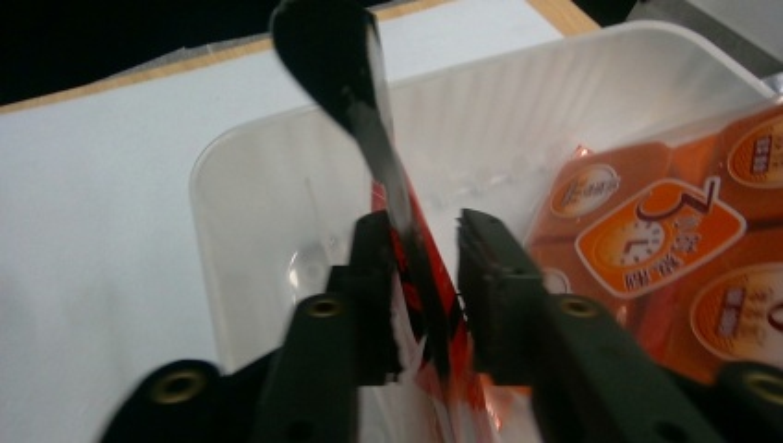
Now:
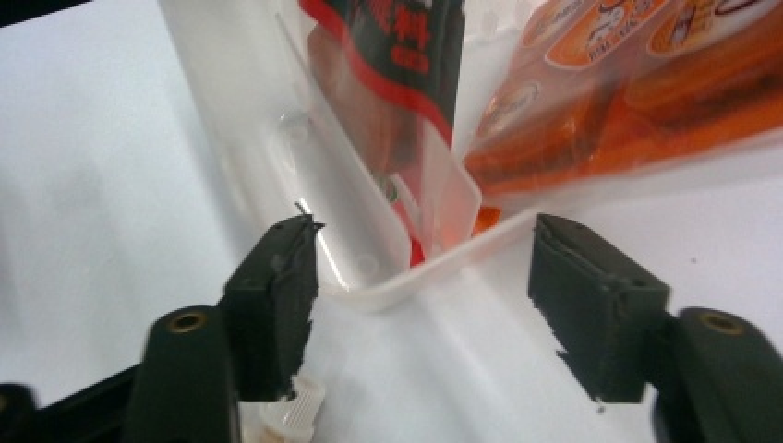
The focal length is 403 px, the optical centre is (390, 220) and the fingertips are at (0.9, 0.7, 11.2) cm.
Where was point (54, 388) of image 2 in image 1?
out of view
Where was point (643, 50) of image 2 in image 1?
[686, 319]
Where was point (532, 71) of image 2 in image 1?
[562, 254]
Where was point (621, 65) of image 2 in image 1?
[661, 323]
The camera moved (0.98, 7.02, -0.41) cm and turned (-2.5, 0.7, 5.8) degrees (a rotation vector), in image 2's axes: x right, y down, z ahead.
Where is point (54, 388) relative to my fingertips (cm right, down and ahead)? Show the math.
In image 1: out of view, so can't triangulate
Depth by eye ~ 16.9 cm
Right of the camera = (x - centre x) * depth / focal length = (54 - 390) * 16.9 / 403 = -14.1 cm
Down from the camera = (y - centre y) * depth / focal length = (388 - 220) * 16.9 / 403 = 7.0 cm
From the fingertips = (right, down, depth) - fingertips = (-14.1, 7.0, 16.9) - (0.9, 0.7, 11.2) = (-15.0, 6.3, 5.7) cm
Between the fingers? no
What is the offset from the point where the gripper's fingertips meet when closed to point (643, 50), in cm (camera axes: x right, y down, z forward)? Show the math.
In image 1: (686, 319)
Lens distortion: small
Corrected for the turn = (686, 319) rotated by (2.5, -0.7, -5.8) degrees = (684, 270)
Disparity in y = 270 - 50 = 220 px
Pixels from centre = 270 - 220 = 50 px
Depth = (focal length * move down - pixels from centre * move ahead) / disparity = (403 * 7.02 - 50 * (-0.41)) / 220 = (2829.06 - (-20.5)) / 220 = 2849.56 / 220 = 13.0 cm
Right of the camera ~ 8.3 cm
Down from the camera ~ -5.6 cm
From the fingertips = (right, down, depth) - fingertips = (8.3, -5.6, 13.0) - (0.9, 0.7, 11.2) = (7.4, -6.3, 1.8) cm
Between the fingers? no
